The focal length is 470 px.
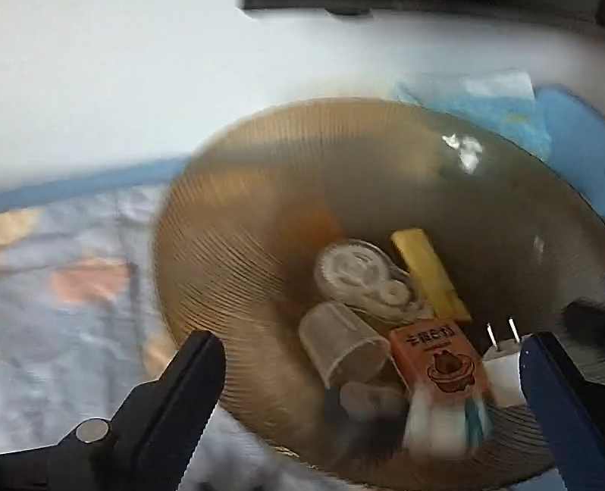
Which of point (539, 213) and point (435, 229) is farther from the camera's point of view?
point (435, 229)

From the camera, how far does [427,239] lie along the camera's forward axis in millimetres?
312

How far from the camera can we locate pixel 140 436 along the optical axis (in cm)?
7.6

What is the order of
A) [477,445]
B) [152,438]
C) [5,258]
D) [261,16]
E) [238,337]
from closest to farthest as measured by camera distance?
[152,438]
[477,445]
[238,337]
[5,258]
[261,16]

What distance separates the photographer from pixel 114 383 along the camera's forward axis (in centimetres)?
23.4

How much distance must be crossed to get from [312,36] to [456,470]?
0.31 metres

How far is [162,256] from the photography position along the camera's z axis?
208mm

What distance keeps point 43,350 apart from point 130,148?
0.17 metres

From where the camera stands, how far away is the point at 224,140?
0.889 ft

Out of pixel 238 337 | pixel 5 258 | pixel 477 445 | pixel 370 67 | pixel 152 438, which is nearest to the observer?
pixel 152 438

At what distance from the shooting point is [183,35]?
0.982ft

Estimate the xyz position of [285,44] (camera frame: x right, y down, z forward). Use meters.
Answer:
(-0.016, -0.152, 0.332)

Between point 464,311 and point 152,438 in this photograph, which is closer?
point 152,438

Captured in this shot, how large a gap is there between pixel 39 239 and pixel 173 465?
0.26 meters

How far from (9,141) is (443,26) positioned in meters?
0.37

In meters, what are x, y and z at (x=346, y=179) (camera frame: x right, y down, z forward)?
(0.031, -0.048, 0.337)

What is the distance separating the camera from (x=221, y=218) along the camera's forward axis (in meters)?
0.27

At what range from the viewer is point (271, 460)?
216mm

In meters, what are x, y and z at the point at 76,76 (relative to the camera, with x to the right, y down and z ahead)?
(-0.165, -0.115, 0.289)

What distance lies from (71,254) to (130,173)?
0.09 meters

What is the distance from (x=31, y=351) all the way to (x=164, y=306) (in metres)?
0.12

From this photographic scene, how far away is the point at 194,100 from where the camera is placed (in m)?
0.34

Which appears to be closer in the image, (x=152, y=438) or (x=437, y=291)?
(x=152, y=438)
